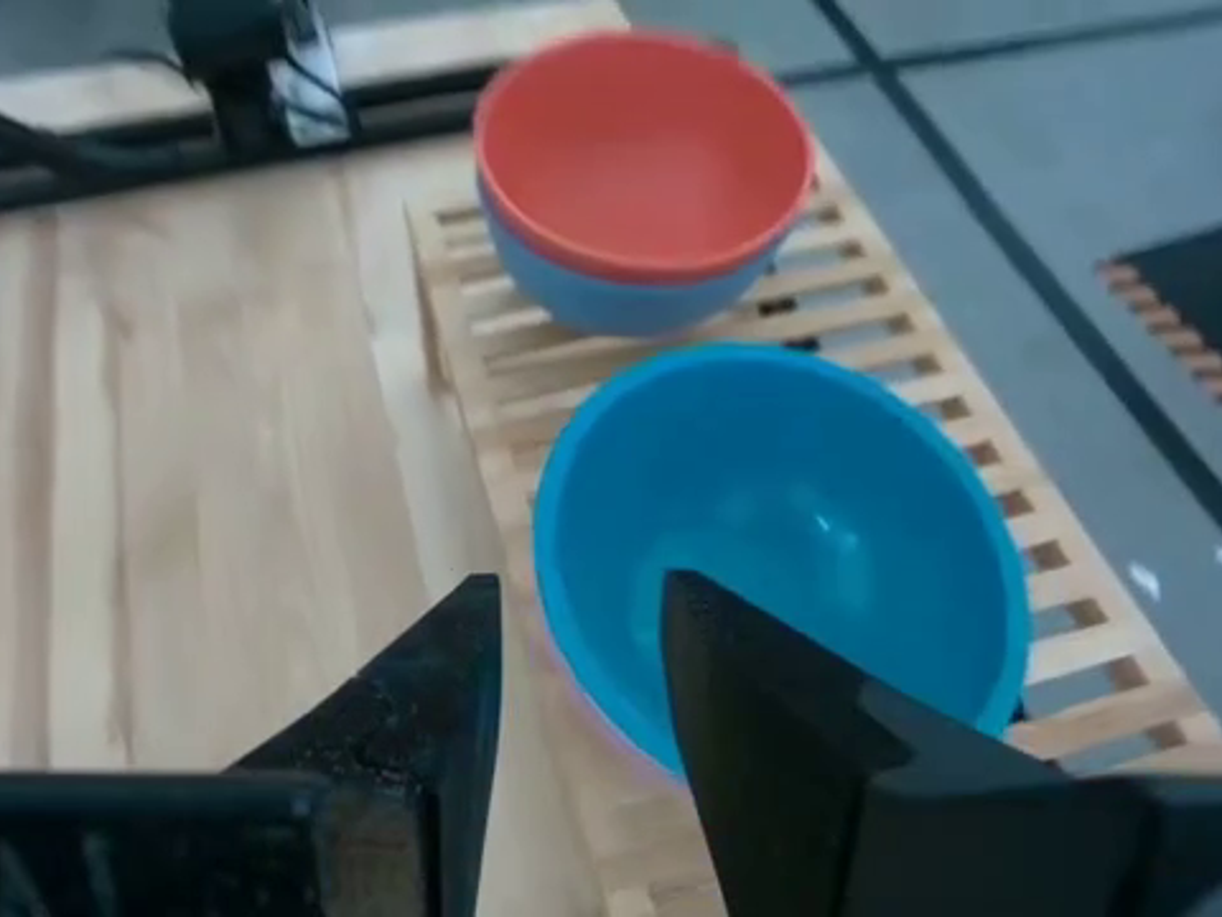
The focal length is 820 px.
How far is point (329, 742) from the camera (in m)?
0.06
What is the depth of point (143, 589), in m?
0.53
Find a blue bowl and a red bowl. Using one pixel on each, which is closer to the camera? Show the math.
Blue bowl: pixel (744, 469), depth ≈ 30.1 cm
Red bowl: pixel (642, 138), depth ≈ 41.7 cm
Depths: 30.1 < 41.7
Answer: blue bowl
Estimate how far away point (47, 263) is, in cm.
66.7
